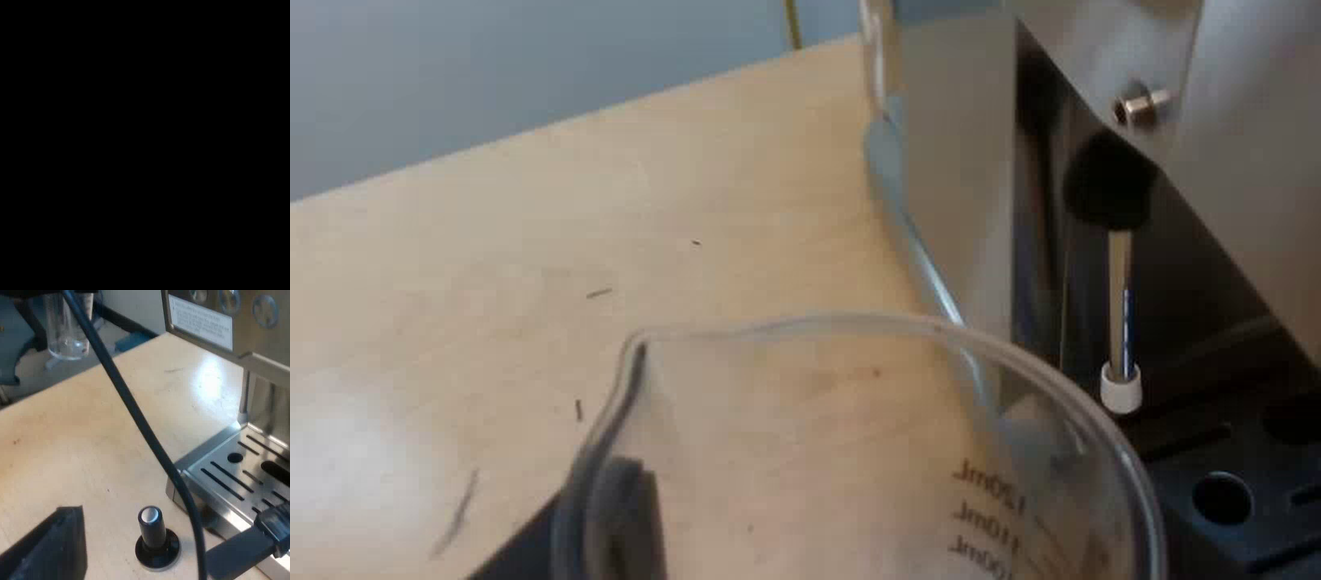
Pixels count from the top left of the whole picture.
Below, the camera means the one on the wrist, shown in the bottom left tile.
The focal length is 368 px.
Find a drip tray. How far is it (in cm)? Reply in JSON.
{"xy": [226, 471], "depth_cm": 42.3}
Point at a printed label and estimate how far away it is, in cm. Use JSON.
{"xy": [200, 321], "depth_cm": 27.2}
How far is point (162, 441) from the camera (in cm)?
54.9
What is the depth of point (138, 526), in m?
0.444
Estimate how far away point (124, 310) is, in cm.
233.5
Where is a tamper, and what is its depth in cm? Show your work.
Location: (157, 534)
Edges: (135, 551), (169, 529)
Apparent size = √((169 − 135)² + (551 − 529)²) = 40 px
Real size ≈ 4.4 cm
Depth = focal length × real size ÷ apparent size = 368 × 4.4 ÷ 40 = 40.5 cm
